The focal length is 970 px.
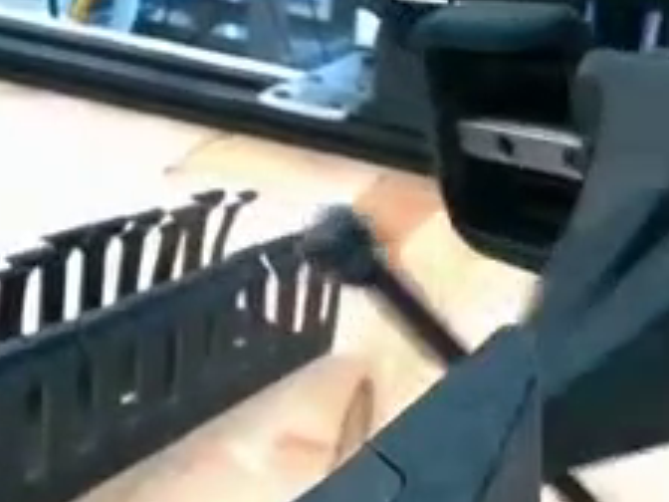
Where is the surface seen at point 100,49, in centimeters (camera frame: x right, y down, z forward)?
(-14.1, -12.7, 65.3)

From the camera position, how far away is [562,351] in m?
0.142

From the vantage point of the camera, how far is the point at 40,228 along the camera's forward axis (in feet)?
1.375

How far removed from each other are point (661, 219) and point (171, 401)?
0.532 feet

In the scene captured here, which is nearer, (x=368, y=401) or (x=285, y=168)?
(x=368, y=401)

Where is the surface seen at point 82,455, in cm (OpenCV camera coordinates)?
(-5.9, 5.0, 26.0)

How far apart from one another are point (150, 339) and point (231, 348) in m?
0.034

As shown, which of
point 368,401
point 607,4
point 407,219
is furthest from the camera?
point 607,4

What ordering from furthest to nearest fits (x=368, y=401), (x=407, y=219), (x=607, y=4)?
(x=607, y=4), (x=407, y=219), (x=368, y=401)

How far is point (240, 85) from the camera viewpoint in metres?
0.613

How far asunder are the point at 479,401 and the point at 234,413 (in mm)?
228

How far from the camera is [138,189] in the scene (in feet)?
1.566

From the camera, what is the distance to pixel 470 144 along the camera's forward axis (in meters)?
0.241

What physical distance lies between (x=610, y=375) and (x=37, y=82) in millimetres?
534

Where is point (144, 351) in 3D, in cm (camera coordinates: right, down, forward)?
(-4.6, 2.5, 26.6)

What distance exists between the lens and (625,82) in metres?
0.182

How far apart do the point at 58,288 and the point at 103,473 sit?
5.9cm

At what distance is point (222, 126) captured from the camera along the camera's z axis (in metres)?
0.584

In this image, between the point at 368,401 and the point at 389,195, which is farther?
the point at 389,195

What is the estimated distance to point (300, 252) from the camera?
0.314 m

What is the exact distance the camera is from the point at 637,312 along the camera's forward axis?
142mm

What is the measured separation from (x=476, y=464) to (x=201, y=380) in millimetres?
225
